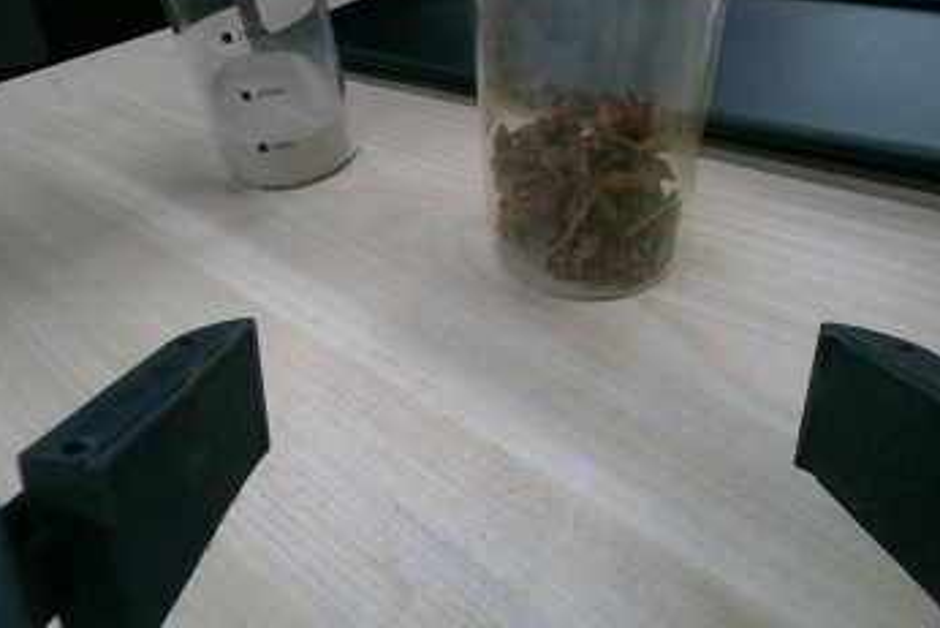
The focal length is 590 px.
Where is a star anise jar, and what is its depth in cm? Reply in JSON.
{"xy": [596, 42], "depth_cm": 14.2}
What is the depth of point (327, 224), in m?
0.23
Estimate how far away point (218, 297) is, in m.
0.20
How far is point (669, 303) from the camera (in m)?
0.18
